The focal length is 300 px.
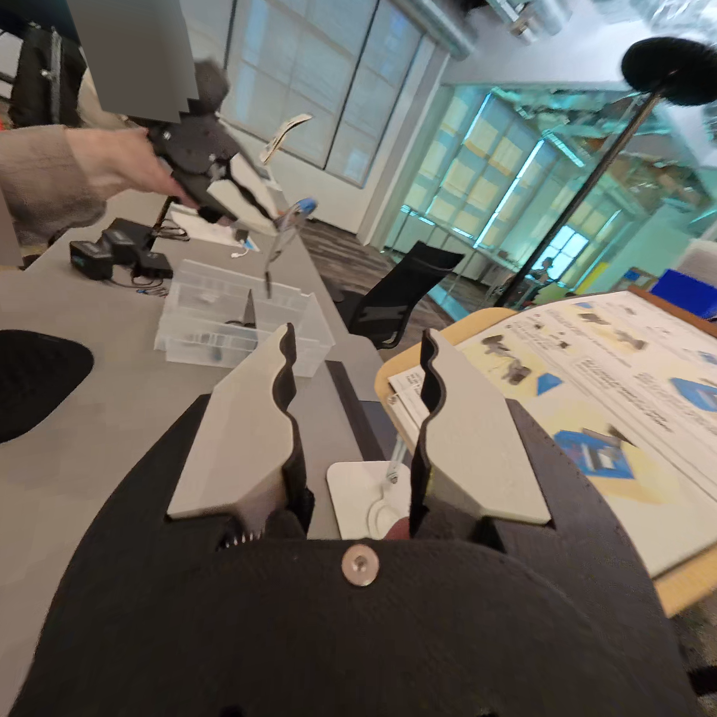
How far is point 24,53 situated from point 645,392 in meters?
2.482

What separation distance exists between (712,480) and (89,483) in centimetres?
61.0

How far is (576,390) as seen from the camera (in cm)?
34.2

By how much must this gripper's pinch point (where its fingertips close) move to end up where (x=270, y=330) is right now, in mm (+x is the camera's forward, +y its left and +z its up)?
(575, 213, 53)

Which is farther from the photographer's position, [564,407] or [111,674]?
[564,407]

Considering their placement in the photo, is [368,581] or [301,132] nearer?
[368,581]

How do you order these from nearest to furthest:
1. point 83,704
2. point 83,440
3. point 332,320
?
point 83,704, point 83,440, point 332,320

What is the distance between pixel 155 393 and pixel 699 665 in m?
2.489

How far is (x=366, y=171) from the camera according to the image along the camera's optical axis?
494.9cm

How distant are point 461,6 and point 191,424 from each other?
593.6 centimetres

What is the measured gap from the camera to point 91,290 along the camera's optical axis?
57.0 centimetres

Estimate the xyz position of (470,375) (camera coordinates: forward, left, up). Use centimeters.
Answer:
(10.0, -3.7, -0.6)

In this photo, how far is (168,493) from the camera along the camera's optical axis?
64mm

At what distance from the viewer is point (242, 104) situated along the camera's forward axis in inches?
155.75

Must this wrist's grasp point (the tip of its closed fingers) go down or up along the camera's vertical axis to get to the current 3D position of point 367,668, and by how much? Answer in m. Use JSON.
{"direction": "down", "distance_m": 0.056}

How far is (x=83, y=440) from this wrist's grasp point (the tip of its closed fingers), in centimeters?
40.8

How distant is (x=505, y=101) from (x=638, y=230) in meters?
2.937

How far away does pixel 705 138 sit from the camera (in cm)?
264.3

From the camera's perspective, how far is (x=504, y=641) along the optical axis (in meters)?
0.042

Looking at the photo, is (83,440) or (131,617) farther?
(83,440)

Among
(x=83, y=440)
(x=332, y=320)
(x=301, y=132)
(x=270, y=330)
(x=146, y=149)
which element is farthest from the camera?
(x=301, y=132)

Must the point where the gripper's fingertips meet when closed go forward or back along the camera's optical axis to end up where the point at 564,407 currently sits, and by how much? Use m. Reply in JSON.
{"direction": "forward", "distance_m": 0.181}

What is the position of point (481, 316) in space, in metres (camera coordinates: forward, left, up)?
(0.448, -0.184, 0.062)

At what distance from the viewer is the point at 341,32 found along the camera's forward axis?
12.588 ft

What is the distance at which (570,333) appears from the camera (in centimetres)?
39.4

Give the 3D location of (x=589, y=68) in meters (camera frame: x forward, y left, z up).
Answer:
(2.525, -1.939, 2.431)

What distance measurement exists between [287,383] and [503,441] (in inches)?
2.65
